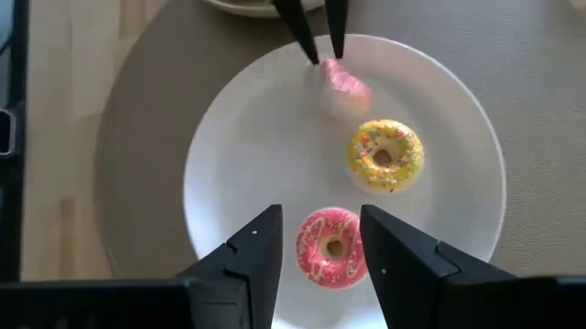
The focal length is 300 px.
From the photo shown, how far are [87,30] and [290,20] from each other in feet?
0.907

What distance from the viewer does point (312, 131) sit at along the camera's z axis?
211 millimetres

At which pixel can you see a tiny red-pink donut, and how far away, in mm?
[331,247], 171 mm

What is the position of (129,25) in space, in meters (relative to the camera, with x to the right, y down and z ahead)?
(-0.172, -0.142, 0.300)

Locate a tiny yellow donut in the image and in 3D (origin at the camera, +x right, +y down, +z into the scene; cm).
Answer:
(386,156), at (5.4, -0.5, 18.1)

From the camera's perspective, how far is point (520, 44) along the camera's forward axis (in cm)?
20.6

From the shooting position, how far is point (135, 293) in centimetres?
3.5

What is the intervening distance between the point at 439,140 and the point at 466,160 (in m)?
0.021

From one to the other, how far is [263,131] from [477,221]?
147mm

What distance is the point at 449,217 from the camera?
171 mm

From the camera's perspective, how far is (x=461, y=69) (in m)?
0.209

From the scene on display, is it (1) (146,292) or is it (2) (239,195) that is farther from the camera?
(2) (239,195)

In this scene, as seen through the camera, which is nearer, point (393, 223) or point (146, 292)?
point (146, 292)

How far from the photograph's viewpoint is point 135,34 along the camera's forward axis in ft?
0.963

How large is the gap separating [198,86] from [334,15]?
5.75 inches

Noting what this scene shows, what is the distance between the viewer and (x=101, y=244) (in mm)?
228

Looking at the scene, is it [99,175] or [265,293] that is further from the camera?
[99,175]

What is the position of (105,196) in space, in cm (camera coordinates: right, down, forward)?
(-15.7, 2.7, 24.0)

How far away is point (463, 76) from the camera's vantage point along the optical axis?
0.681 ft
